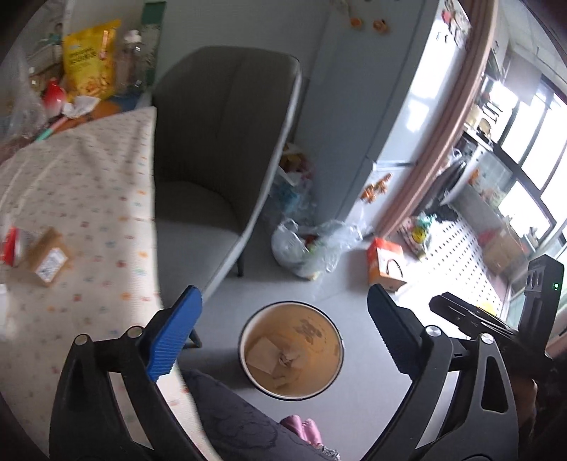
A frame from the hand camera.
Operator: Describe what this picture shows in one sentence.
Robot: A black two-jawed gripper is held over a home interior with a covered table, a grey chair, a round bin with some waste in it and plastic bags on the floor, with a bright windowed area at the right.
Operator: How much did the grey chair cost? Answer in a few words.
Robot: Can't tell from the photo.
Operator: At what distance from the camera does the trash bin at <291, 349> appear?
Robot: roughly 615 mm
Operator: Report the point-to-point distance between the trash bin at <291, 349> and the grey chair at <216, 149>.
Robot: roughly 661 mm
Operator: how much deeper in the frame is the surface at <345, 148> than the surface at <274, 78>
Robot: roughly 427 mm
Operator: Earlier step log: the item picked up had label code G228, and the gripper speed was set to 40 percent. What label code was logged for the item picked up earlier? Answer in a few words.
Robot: Label code G228
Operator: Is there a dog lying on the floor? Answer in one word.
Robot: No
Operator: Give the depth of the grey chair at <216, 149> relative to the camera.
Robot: roughly 605 mm
